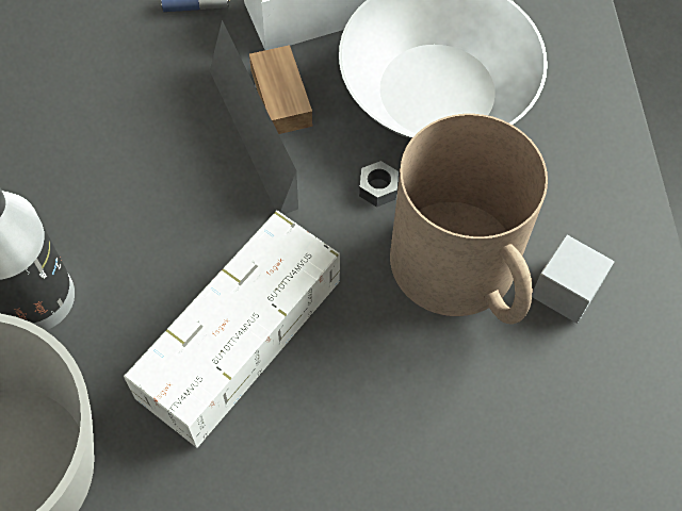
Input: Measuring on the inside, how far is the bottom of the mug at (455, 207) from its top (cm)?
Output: Approximately 10.3 centimeters.
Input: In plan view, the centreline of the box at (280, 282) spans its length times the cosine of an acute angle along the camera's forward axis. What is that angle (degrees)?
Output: Approximately 36°.
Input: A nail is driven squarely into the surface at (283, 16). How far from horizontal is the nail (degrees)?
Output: Approximately 0°.
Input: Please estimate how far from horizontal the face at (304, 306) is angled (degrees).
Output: Approximately 90°.
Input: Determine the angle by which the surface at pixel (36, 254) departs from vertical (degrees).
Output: Approximately 0°.
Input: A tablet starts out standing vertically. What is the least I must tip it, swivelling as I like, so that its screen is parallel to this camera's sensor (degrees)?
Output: Approximately 63°.
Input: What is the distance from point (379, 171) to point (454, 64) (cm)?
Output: Approximately 11.4 centimeters.
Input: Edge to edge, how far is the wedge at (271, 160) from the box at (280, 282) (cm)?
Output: Approximately 1.9 centimeters.
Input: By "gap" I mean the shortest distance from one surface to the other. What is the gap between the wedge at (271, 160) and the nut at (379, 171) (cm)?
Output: Approximately 4.3 centimeters.
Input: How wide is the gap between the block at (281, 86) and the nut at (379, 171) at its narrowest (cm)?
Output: Approximately 5.6 centimeters.
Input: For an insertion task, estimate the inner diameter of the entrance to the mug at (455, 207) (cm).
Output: Approximately 8.3 centimeters.
